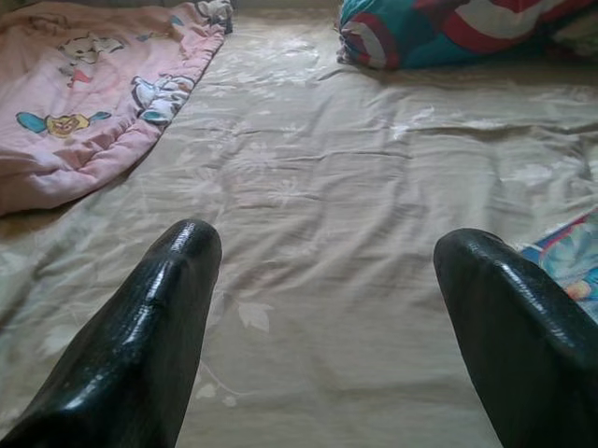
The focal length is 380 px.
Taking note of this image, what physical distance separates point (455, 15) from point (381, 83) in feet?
0.656

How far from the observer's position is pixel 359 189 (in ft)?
1.750

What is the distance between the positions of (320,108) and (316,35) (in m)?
0.460

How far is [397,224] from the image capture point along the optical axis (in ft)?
1.551

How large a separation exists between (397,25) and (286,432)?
784 millimetres

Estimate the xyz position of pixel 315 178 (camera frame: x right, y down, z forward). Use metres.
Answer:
(0.022, -0.064, 0.555)

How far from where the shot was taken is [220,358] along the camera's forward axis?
0.339m

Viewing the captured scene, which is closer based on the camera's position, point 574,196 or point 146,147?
point 574,196

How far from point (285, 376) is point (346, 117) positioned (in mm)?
510

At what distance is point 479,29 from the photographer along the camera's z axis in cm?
78.5

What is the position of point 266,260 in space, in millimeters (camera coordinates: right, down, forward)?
(-38, 44, 428)

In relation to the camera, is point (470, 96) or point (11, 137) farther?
point (470, 96)

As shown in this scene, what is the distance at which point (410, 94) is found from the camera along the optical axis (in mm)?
762

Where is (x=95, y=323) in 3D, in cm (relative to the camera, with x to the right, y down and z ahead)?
(-3.4, 1.7, 6.3)

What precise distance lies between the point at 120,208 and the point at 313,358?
1.097 ft

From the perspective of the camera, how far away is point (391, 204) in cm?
50.6

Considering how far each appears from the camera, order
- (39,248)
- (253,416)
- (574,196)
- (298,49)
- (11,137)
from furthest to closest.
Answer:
(298,49) → (11,137) → (574,196) → (39,248) → (253,416)

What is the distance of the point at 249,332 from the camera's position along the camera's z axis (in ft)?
1.177

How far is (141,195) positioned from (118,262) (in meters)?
0.129

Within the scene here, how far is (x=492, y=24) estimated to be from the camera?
0.780m

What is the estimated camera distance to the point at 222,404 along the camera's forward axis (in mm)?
309

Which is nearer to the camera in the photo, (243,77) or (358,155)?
(358,155)

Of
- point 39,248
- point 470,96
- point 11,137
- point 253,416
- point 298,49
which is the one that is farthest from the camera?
point 298,49
